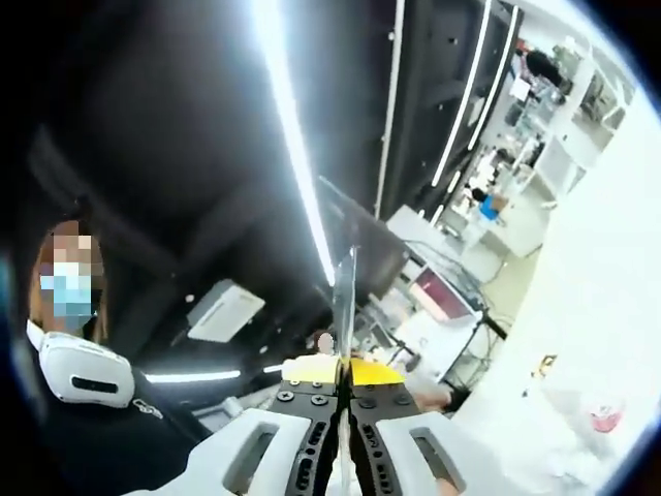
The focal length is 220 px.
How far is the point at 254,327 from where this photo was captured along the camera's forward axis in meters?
3.658

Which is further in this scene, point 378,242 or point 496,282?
point 496,282

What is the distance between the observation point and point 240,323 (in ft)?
9.397

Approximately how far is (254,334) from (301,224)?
2.411 metres

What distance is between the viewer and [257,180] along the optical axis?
206.0cm

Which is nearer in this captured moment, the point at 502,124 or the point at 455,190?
the point at 502,124

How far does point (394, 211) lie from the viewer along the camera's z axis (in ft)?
16.368

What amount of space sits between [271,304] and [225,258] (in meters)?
1.556

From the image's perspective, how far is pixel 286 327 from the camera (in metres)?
4.621

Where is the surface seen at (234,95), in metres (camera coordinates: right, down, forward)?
(-0.902, -1.342, 1.283)

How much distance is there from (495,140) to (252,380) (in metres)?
8.615

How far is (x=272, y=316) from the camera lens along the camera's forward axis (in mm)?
3905

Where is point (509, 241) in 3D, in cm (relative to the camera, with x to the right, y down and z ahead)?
(220.1, -19.4, 225.5)

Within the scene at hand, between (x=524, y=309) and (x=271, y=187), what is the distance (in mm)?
2412

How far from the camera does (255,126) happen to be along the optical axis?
5.382 ft

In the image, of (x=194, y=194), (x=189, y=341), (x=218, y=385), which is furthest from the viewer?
(x=218, y=385)

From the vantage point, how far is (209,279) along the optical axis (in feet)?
7.515
